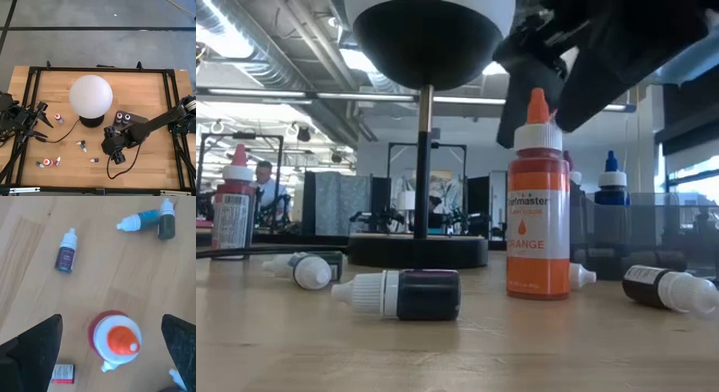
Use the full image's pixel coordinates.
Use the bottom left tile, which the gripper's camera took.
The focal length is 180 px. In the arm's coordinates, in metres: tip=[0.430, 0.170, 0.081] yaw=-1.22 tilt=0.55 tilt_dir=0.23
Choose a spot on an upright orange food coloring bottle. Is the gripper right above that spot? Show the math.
Upright orange food coloring bottle: pixel (115, 338)
Spot straight below the gripper: (109, 323)
Gap right in the image ≈ 0.000 m
Gap up in the image ≈ -0.008 m
Image right, in the arm's axes = (cos(yaw), sin(yaw)) = (cos(-1.22), sin(-1.22)) = (0.344, -0.939)
Image up, in the arm's axes = (-sin(yaw), cos(yaw)) = (0.939, 0.344)
Move = gap right × image right + gap up × image up = 0.000 × (0.344, -0.939) + (-0.008) × (0.939, 0.344) = (-0.008, -0.003) m
Goal = tip + move = (0.430, 0.170) + (-0.008, -0.003) = (0.422, 0.167) m
Distance to move = √((-0.008)² + (-0.003)²) = 0.009 m
Lined up (within 0.02 m)? 0.009 < 0.02, so yes
